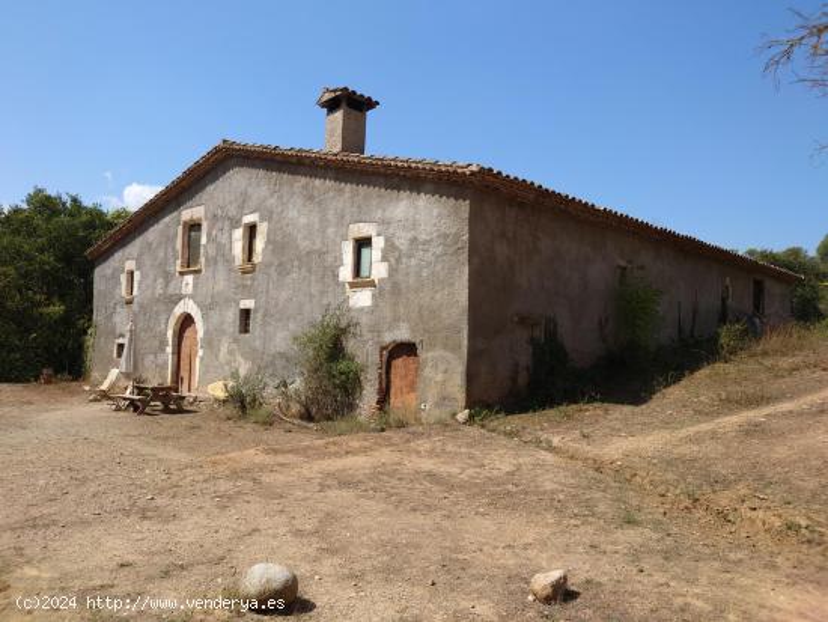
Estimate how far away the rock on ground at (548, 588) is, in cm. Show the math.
Endpoints: (528, 586), (567, 586)
True span: about 27.0 cm
Span in pixels = 567 - 528 = 39 px
Focal length: about 650 px
Depth = focal length * true span / span in pixels = 650 * 27.0 / 39 = 450.0 cm
